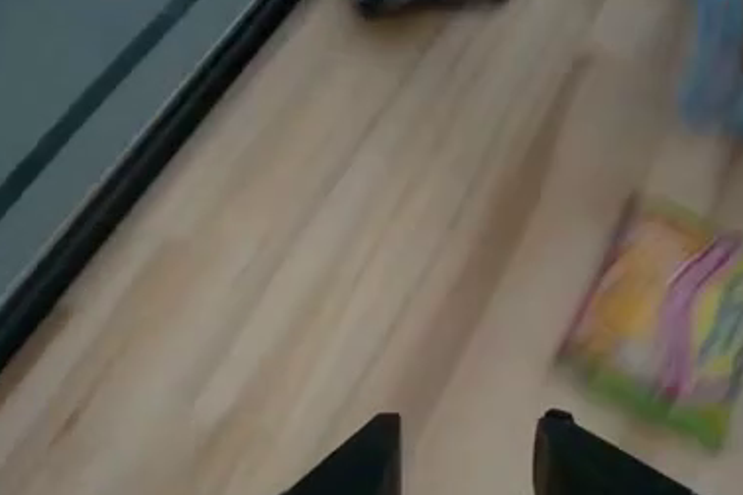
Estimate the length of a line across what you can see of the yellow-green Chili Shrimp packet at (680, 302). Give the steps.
Actual size ≈ 13.1 cm
Endpoints: (635, 412), (711, 227)
Size in pixels = √((711 - 635)² + (412 - 227)²) = 200 px
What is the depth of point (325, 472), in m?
0.081
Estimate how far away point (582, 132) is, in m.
0.481
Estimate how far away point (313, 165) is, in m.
0.475
